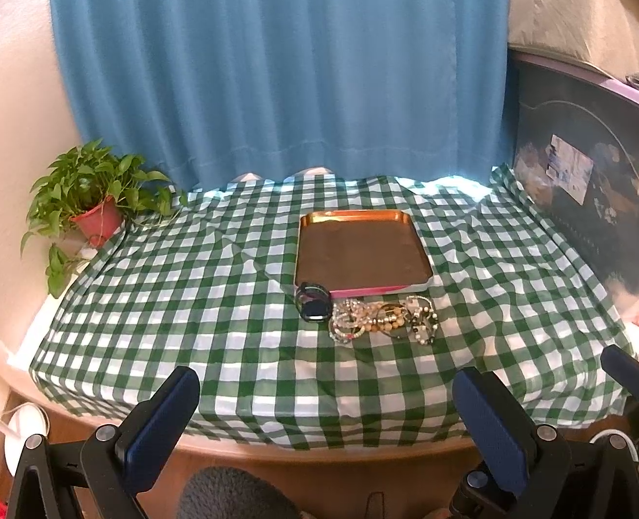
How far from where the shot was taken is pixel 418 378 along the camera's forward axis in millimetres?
385

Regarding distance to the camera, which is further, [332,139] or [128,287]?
[332,139]

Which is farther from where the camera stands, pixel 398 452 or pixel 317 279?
pixel 398 452

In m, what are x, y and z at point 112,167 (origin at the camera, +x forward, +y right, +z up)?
(0.596, -0.516, 0.239)

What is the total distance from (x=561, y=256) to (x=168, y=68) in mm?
1080

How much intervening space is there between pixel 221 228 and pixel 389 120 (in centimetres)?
50.3

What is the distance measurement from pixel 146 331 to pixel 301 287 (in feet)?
1.022

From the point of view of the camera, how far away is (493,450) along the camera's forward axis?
2.88 inches

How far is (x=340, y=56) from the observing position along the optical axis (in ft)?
1.937

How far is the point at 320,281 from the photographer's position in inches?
21.80

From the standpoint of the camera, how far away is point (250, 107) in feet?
2.344

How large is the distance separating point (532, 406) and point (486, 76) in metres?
0.739

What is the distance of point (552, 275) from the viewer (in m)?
0.493

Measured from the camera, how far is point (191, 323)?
0.495 m

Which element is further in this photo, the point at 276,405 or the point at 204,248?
the point at 204,248

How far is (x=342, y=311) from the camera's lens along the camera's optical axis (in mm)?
488

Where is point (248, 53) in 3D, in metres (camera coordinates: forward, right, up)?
(0.602, -0.176, 0.515)

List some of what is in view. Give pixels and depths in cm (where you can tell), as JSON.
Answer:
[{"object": "blue curtain", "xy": [275, 63], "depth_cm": 63.0}, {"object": "dark watch", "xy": [312, 302], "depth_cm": 46.4}, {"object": "copper-coloured tray", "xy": [363, 255], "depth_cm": 60.0}, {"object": "potted plant", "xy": [90, 204], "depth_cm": 62.1}, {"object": "checked cloth", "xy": [178, 302], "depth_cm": 53.8}, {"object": "dark storage bin", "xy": [616, 204]}]
